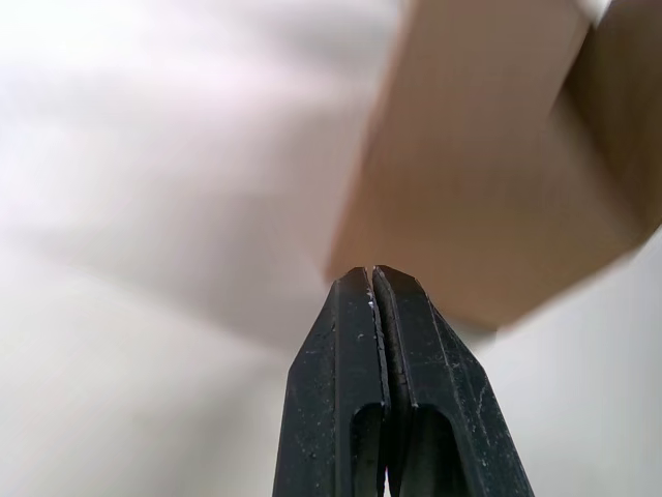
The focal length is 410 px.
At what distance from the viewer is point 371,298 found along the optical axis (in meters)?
0.07

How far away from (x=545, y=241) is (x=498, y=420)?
0.160 ft

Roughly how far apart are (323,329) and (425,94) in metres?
0.05

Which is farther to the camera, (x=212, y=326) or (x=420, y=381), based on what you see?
(x=212, y=326)

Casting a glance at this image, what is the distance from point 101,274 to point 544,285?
12.9cm

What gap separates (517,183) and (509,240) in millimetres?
15

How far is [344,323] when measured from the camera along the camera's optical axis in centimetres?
6.9

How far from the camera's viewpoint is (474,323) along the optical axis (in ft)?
0.41

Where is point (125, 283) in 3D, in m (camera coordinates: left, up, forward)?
(0.064, -0.011, 0.126)

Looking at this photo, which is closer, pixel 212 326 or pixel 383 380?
pixel 383 380

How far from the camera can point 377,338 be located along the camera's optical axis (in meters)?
0.07

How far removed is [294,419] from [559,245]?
70 mm

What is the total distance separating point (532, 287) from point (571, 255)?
15mm

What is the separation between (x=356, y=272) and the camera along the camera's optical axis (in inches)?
3.23

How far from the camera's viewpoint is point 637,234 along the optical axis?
0.292 ft

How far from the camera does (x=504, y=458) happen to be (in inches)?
2.08

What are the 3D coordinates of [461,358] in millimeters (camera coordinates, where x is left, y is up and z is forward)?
(-20, -17, 64)

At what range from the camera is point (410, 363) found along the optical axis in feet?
0.20

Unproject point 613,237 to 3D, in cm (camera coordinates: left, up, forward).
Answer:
(-6.3, 0.2, 8.9)

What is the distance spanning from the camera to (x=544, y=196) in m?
0.08

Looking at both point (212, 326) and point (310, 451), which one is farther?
point (212, 326)
